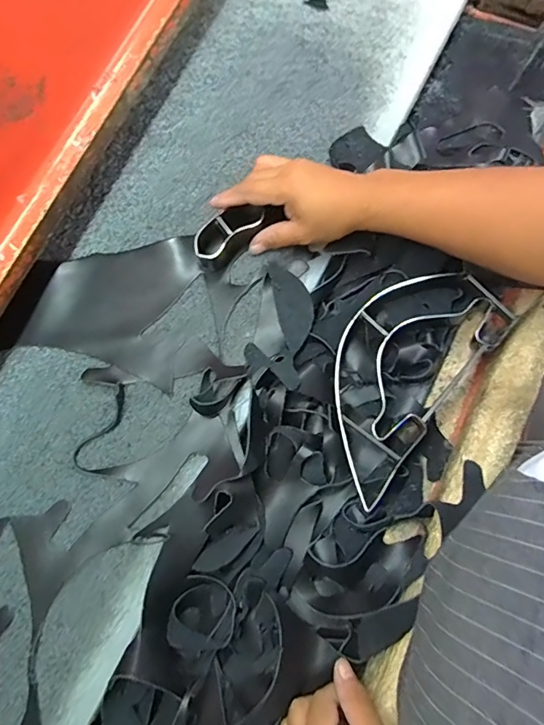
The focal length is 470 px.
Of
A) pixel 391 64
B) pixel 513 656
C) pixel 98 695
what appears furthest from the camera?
pixel 391 64

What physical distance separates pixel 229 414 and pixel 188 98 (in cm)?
35.4

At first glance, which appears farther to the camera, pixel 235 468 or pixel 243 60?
pixel 243 60

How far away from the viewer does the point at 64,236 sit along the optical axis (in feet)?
1.593

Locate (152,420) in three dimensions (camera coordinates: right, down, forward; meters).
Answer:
(-0.113, 0.055, 0.446)

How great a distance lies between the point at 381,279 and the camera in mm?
474

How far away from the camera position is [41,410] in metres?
0.448

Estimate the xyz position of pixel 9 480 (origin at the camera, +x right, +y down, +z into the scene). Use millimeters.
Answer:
(-243, 109, 436)

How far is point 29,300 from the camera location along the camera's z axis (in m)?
0.460

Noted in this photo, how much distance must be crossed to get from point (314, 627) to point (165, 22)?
22.92 inches

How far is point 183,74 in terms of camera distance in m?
0.528

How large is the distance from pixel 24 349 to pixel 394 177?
38.6 centimetres

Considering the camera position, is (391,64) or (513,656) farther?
(391,64)

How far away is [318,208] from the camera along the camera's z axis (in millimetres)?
421

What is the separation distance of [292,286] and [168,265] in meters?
0.129

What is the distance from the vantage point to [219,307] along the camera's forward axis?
1.540 ft

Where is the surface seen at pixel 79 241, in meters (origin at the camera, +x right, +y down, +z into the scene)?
(-0.199, -0.124, 0.486)

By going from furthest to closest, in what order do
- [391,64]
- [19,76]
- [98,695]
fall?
[391,64], [98,695], [19,76]

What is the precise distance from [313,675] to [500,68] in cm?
66.7

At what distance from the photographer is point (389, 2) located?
547 mm

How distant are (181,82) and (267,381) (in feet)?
1.163

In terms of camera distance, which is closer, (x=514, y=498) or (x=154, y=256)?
(x=514, y=498)

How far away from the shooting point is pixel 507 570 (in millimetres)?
242
